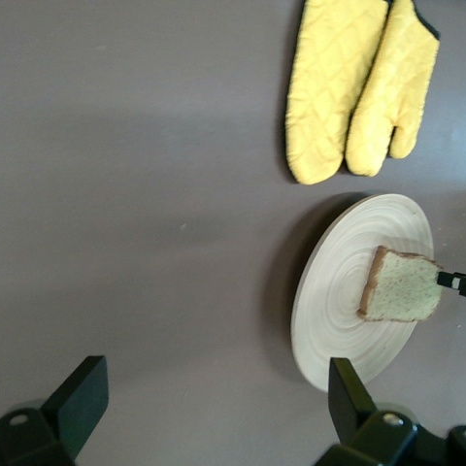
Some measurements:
forward distance from the jaw tips along the tool axis to the plate at (328, 329):
0.37 m
the plate at (328, 329) lateral side vs the fingertips:
Right
